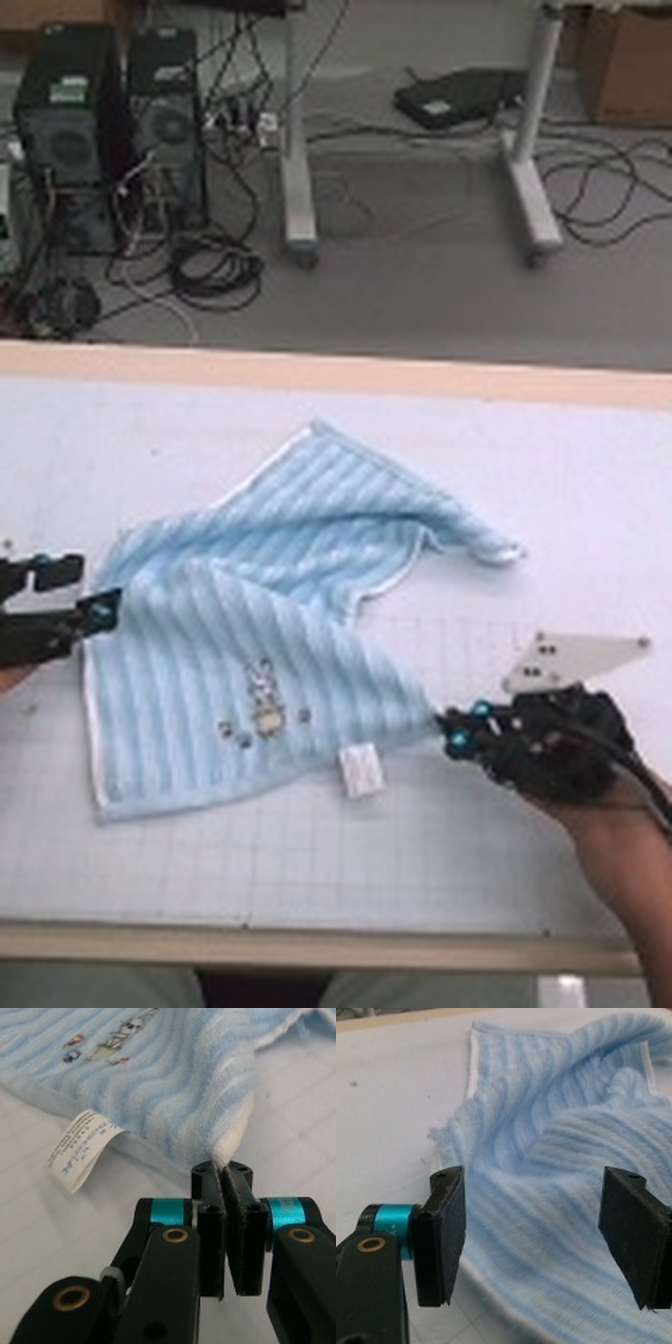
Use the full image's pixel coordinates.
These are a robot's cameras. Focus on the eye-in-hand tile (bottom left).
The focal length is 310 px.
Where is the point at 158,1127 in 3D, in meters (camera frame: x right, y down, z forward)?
(-0.004, -0.023, 0.146)

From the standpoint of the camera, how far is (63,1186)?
0.15 metres

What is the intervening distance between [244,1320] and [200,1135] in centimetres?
7.1

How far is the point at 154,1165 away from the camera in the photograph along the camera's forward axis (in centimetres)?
14.6

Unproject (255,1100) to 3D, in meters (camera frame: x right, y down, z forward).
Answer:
(0.047, -0.040, 0.161)

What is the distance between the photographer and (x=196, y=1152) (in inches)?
4.85

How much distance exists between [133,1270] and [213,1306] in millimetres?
53

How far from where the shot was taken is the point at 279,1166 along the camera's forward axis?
13.9 cm

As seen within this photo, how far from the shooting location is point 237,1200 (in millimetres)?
82

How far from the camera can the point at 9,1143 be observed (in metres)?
0.17

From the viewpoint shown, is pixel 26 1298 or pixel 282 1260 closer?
pixel 282 1260

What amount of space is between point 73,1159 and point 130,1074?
0.237 feet

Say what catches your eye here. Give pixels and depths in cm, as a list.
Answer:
- label [81, 1147]: 13.0 cm

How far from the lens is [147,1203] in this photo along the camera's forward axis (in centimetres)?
8.8

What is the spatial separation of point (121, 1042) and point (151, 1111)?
0.247 feet

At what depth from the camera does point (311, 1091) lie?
0.16 metres

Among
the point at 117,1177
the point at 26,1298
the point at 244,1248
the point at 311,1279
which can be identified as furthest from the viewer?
the point at 117,1177

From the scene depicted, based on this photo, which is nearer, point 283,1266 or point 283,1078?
point 283,1266
